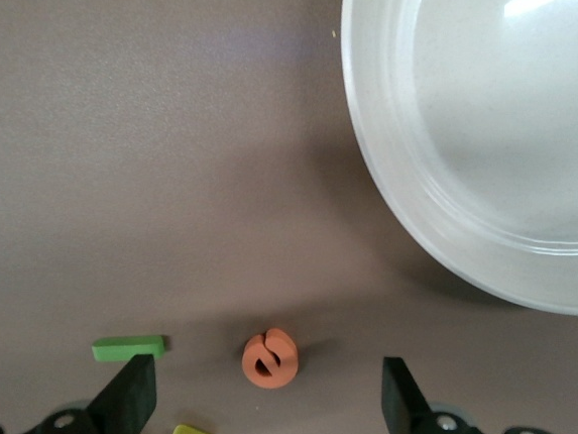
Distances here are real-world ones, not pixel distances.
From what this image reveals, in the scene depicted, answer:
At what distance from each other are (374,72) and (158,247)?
0.375 ft

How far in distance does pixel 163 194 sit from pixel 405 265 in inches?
4.26

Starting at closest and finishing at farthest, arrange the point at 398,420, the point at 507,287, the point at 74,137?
the point at 398,420 → the point at 507,287 → the point at 74,137

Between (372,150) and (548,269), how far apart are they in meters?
0.088

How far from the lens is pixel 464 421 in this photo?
103 mm

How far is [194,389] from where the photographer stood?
188mm

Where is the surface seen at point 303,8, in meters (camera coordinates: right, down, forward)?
(0.005, -0.079, 0.148)

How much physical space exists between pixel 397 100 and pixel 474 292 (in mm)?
91

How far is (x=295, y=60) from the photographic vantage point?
15.2 centimetres

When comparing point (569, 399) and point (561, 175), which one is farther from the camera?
point (569, 399)

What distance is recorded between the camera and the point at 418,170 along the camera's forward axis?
148mm

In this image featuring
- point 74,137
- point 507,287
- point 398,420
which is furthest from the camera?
point 74,137

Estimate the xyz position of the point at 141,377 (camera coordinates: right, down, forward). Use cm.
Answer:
(-5.2, 5.7, 13.7)

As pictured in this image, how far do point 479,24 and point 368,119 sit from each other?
0.057m

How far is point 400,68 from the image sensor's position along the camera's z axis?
0.470ft

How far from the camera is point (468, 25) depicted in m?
0.142

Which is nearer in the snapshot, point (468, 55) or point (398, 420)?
point (398, 420)

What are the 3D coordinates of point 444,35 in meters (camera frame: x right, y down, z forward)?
(0.057, -0.067, 0.143)

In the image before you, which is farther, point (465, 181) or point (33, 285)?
point (33, 285)

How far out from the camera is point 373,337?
177 mm

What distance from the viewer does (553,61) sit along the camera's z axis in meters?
0.143

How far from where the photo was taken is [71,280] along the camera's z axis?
0.179 m

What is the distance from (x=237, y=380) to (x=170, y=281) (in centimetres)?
5.8
